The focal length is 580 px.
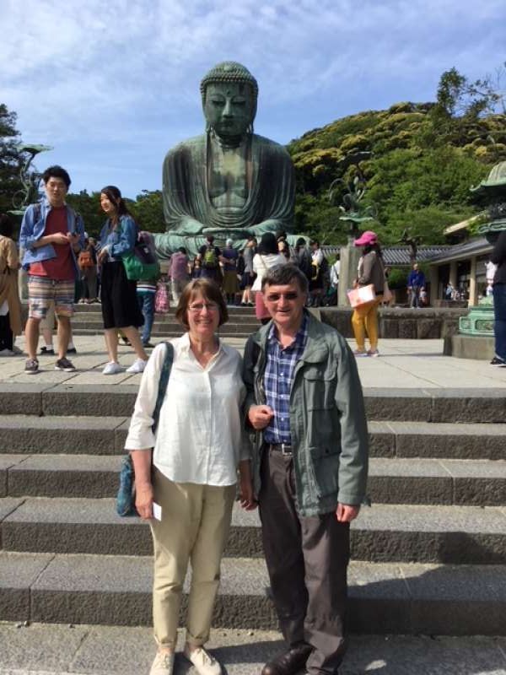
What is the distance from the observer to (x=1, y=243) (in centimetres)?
562

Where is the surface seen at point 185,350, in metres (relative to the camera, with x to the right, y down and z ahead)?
(-0.24, 0.05, 2.10)

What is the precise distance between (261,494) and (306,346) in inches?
22.8

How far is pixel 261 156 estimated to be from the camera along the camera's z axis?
1530 centimetres

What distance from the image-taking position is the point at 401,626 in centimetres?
246

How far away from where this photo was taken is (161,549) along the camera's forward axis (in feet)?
6.88

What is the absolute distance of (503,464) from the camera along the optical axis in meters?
3.33

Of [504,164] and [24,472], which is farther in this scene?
[504,164]

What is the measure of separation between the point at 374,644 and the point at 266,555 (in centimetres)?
69

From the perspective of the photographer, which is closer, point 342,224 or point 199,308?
point 199,308

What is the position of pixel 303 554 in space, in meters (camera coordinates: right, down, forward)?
(0.19, 0.80, 2.14)

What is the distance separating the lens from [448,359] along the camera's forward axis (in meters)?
6.52

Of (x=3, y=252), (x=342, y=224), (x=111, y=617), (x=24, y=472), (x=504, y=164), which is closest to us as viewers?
(x=111, y=617)

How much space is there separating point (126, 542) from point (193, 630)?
759 mm

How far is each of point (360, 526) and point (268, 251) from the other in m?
3.58

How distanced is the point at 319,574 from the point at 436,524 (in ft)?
3.56

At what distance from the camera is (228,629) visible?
2506 millimetres

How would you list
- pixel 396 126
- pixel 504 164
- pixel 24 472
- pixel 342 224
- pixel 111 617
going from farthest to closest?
pixel 396 126 → pixel 342 224 → pixel 504 164 → pixel 24 472 → pixel 111 617

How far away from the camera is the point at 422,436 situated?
340cm

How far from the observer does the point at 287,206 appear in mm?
15328

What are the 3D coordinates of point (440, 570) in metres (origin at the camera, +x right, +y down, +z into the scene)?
(0.88, 1.10, 2.72)

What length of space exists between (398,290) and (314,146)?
21.5 meters
